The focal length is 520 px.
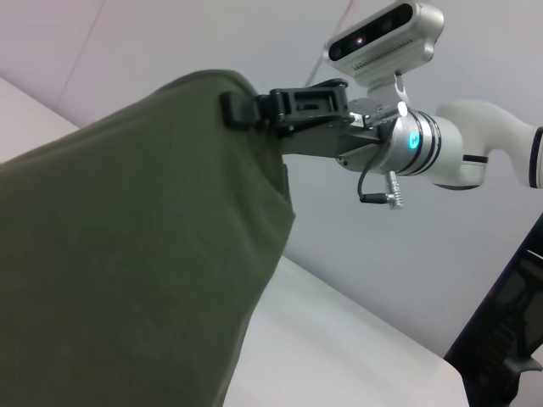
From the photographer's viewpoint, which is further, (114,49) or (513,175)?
(114,49)

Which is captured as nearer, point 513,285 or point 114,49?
point 114,49

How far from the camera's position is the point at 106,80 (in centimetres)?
90.5

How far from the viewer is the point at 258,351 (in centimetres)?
48.5

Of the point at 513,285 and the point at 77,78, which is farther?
the point at 513,285

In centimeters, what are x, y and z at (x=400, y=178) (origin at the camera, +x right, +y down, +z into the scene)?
(20.6, -4.4, 79.2)

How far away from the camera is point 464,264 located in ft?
2.570

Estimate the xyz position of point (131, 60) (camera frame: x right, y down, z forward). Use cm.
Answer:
(-23.1, -25.1, 89.1)

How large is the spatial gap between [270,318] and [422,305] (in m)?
0.331

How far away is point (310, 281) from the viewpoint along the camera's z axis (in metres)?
0.784

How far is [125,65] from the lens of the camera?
895mm

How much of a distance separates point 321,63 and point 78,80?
0.432 m

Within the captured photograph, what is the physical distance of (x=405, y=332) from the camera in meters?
0.806

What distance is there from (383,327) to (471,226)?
200mm

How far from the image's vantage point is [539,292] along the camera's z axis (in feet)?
7.425

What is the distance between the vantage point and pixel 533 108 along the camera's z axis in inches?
28.97

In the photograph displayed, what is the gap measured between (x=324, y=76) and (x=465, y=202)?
286 millimetres
